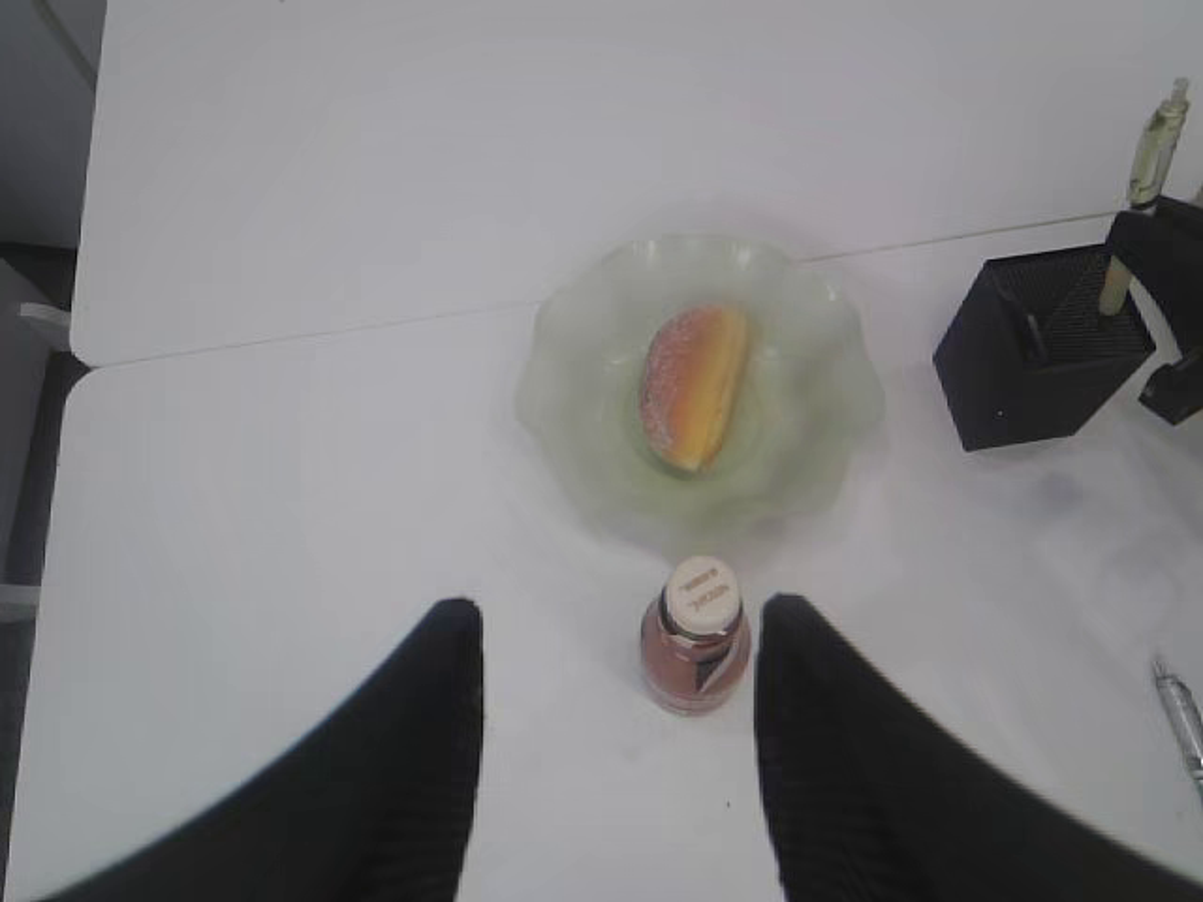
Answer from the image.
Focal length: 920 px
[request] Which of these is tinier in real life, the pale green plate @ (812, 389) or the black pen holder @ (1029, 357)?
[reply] black pen holder
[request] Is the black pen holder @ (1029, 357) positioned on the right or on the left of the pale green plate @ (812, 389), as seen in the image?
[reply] right
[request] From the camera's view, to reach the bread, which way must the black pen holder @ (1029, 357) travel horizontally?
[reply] left
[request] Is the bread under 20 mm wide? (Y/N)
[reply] N
